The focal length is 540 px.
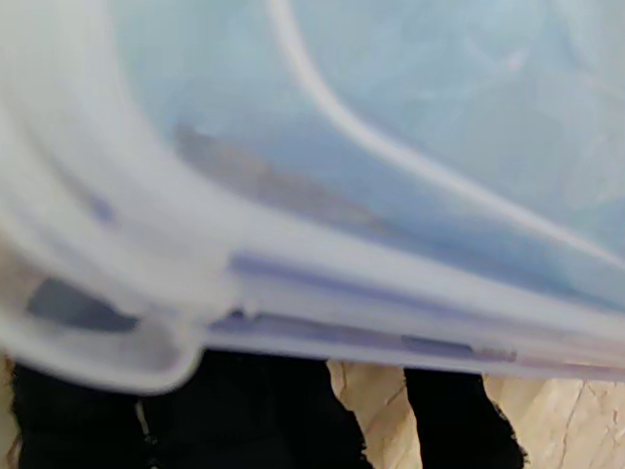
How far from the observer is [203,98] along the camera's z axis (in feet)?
0.34

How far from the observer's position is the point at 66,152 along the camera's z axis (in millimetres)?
95

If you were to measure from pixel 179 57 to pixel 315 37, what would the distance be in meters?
0.03

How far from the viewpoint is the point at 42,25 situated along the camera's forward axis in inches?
3.56

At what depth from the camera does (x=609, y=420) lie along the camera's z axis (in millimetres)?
279

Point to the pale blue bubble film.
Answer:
(428,46)

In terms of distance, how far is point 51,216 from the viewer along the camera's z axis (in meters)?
0.10

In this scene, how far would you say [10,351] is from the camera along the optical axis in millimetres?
105

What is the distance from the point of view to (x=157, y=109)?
0.332ft

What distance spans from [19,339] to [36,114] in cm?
3.9

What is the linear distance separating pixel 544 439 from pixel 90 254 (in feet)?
0.75

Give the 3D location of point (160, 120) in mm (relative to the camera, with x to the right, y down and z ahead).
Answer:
(-26, -20, 102)

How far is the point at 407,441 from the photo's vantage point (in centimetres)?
18.5

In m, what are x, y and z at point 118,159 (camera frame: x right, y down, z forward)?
(-0.033, -0.013, 0.098)
